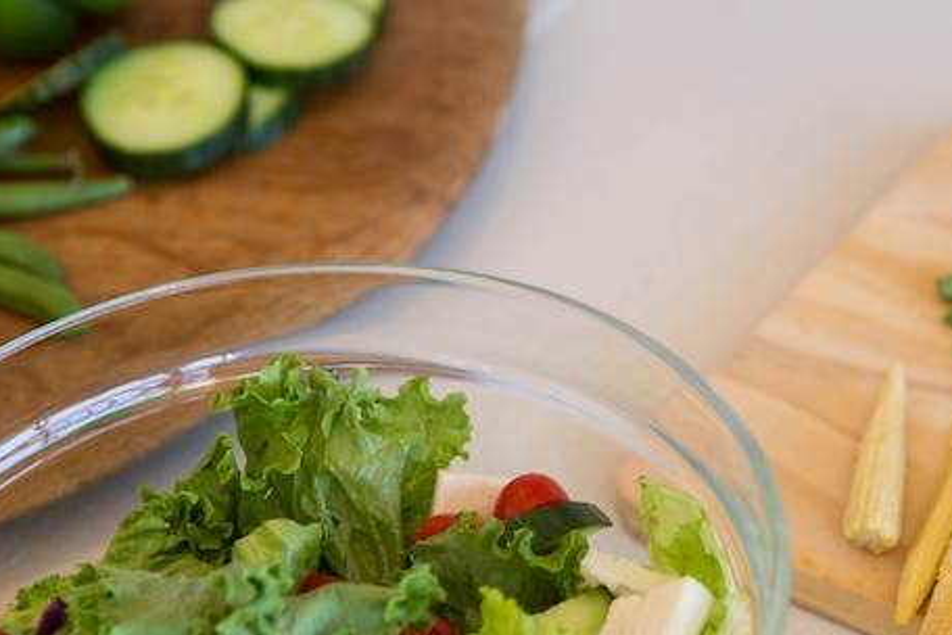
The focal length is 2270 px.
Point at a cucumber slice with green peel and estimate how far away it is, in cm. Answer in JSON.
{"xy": [165, 107], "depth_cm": 69.2}
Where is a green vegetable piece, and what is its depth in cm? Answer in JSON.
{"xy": [61, 76], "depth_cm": 71.9}
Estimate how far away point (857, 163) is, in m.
0.71
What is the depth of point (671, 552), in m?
0.49
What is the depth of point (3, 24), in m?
0.73
